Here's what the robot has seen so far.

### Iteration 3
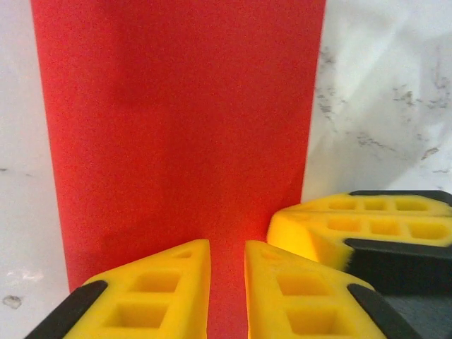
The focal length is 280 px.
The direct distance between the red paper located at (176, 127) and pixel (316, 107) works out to 59 millimetres.
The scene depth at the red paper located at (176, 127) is 89 millimetres.
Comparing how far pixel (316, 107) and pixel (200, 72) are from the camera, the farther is pixel (316, 107).

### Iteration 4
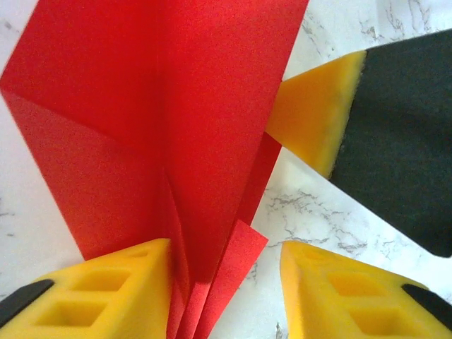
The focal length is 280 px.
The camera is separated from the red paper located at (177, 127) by 92 millimetres.
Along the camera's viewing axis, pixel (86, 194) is 90 millimetres out.
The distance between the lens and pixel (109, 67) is 88 millimetres.
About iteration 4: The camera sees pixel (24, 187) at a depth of 83 millimetres.
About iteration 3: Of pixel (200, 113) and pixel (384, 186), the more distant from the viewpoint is pixel (384, 186).
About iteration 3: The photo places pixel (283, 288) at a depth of 70 millimetres.
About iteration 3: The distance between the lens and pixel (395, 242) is 80 millimetres.
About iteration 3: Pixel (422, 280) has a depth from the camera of 73 millimetres.
